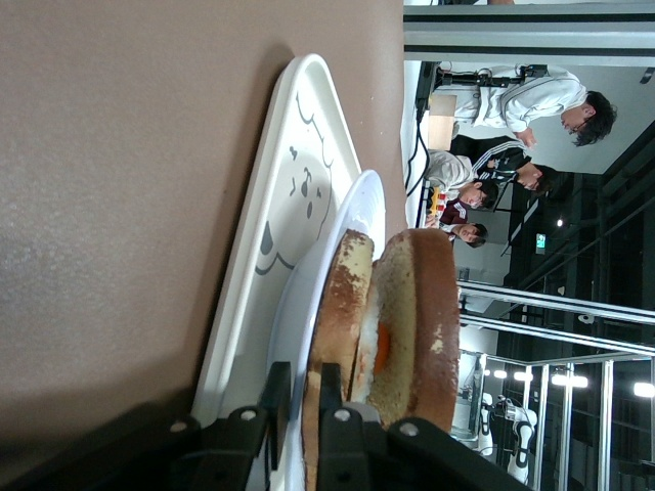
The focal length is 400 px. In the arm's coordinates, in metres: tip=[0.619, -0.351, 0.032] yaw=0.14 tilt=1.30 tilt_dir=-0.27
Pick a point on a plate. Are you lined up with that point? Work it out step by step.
Plate: at (292, 317)
Going straight down, the gripper lands at: (305, 399)
Offset right in the image: about 0.033 m (as if seen from straight overhead; perspective puts the point's pixel left of the landing spot)
Offset up in the image: about 0.014 m
Image right, in the arm's axes = (cos(yaw), sin(yaw)) = (cos(0.14), sin(0.14)) = (0.990, 0.140)
Image up, in the arm's axes = (-sin(yaw), cos(yaw)) = (-0.140, 0.990)
Move = offset right * image right + offset up * image up = 0.033 * (0.990, 0.140) + 0.014 * (-0.140, 0.990) = (0.031, 0.018) m
Goal = tip + move = (0.619, -0.351) + (0.031, 0.018) = (0.650, -0.333) m
Length of the move = sqrt(0.031^2 + 0.018^2) = 0.036 m
Lined up (within 0.02 m)? 0.036 >= 0.02, so no
